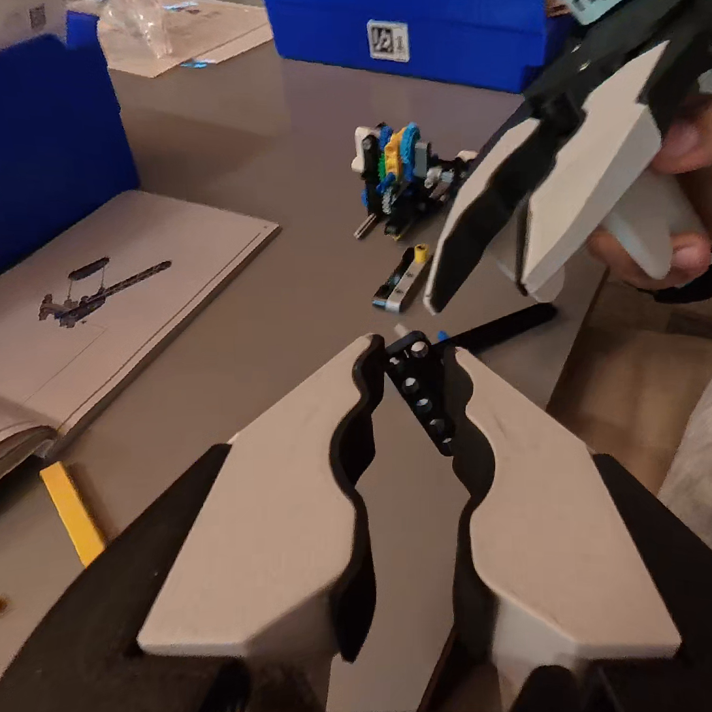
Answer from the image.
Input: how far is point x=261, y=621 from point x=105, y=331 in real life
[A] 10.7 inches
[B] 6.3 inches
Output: A
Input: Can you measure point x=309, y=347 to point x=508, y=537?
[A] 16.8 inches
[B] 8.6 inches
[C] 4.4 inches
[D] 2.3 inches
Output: B
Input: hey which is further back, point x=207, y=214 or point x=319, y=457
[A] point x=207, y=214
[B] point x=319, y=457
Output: A
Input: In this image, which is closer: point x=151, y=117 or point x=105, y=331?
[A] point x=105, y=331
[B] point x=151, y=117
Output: A
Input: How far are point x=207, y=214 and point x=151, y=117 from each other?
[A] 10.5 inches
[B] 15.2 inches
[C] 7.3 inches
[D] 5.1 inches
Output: C
